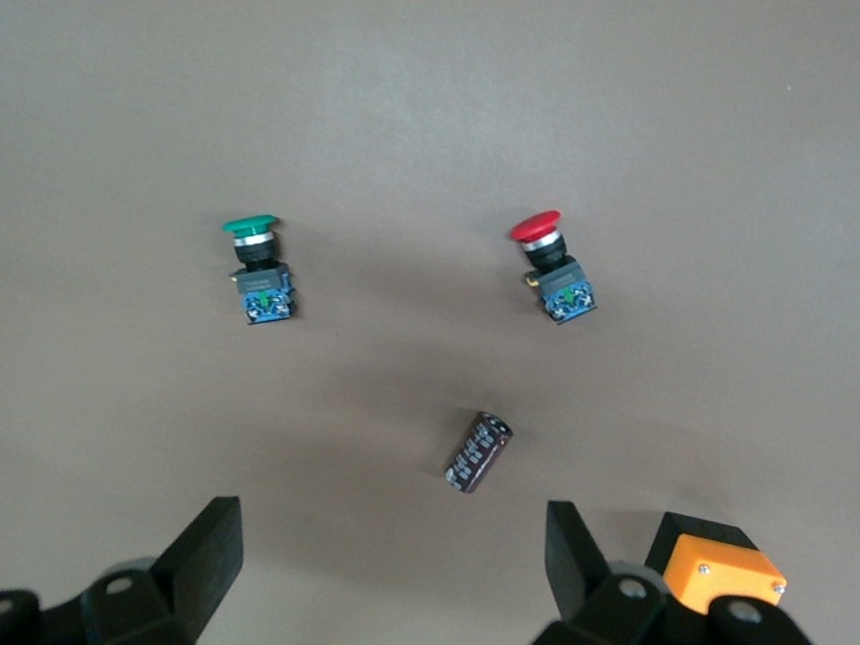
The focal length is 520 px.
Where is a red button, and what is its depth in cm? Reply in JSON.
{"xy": [539, 225], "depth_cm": 36.4}
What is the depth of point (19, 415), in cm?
45.3
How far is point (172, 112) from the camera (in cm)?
38.6
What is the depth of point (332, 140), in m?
0.387
